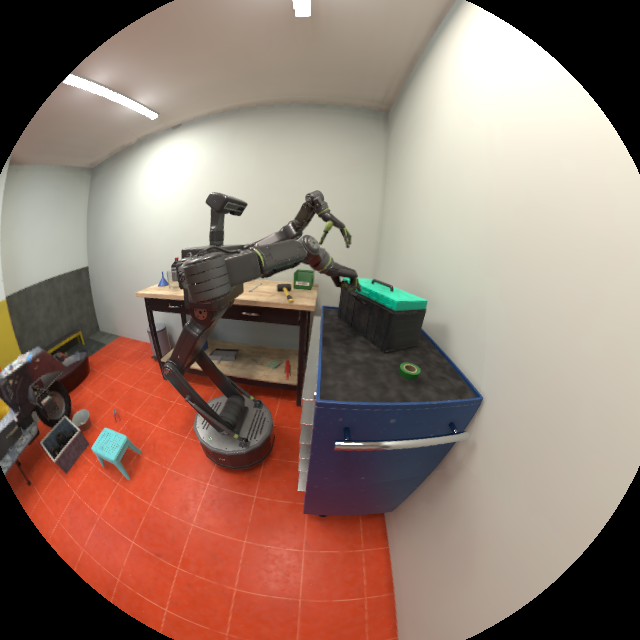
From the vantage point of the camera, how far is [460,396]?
46.0 centimetres

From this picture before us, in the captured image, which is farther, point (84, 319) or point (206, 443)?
point (84, 319)

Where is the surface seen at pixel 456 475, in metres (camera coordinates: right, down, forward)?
(0.426, 0.486, 0.437)

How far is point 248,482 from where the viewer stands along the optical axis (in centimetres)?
95.5

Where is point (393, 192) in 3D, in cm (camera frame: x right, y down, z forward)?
(55.4, -96.0, 133.1)

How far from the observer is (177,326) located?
2.088m

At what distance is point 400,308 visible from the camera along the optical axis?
24.24 inches

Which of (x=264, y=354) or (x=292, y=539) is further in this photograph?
(x=264, y=354)

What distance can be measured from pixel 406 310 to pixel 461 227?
0.377m

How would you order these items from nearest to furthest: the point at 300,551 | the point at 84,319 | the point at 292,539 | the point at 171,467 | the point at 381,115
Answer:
the point at 300,551 → the point at 292,539 → the point at 171,467 → the point at 381,115 → the point at 84,319

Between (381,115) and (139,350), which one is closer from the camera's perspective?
(381,115)

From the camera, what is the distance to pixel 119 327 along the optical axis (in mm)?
2139

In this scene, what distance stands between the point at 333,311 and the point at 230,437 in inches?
36.18

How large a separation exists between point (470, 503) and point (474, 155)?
1.083 m

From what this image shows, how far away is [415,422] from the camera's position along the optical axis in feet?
1.480

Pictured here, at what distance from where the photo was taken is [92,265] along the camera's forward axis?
5.870 ft

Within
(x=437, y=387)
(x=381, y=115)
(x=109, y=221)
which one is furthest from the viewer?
(x=109, y=221)

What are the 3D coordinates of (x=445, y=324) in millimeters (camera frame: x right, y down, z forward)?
(468, 17, 695)

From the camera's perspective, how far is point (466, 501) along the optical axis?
1.124 feet

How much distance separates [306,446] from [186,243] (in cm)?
209.5

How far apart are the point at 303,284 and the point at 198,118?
2.207m

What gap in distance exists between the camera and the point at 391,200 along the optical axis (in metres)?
1.387

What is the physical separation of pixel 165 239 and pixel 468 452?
275.2cm
